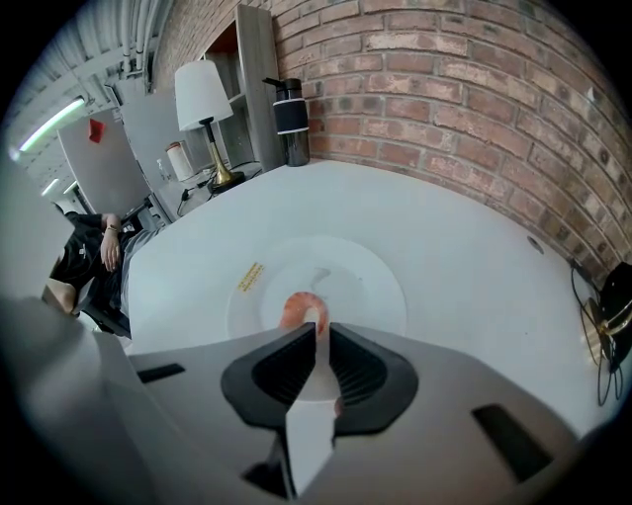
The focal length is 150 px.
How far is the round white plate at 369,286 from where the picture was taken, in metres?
0.126 m.
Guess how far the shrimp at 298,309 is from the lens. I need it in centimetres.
12.0 cm.
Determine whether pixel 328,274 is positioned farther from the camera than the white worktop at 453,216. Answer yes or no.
No.
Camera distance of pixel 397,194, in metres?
0.260 m.
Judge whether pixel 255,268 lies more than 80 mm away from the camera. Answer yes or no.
Yes.
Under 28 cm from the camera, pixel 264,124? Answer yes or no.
No.
